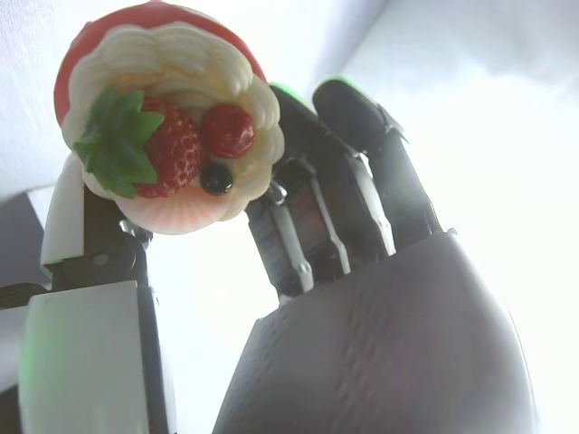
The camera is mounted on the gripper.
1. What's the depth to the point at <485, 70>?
About 198 millimetres.
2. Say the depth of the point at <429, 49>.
About 222 millimetres.
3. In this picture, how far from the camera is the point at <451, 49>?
About 210 millimetres.
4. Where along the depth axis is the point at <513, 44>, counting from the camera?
About 182 millimetres.
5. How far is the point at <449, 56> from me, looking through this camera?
About 212 millimetres.
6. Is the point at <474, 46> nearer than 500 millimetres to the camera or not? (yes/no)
Yes.
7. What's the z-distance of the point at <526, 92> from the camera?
About 184 millimetres.
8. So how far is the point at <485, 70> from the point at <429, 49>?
About 47 millimetres.
